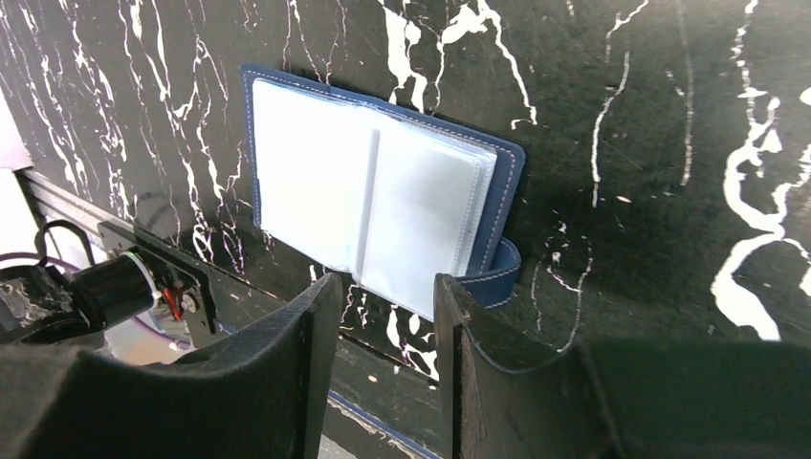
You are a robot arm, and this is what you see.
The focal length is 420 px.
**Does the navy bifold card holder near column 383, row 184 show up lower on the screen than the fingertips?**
no

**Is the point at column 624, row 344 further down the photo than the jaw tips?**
yes

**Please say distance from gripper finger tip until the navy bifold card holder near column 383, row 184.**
about 0.064 m

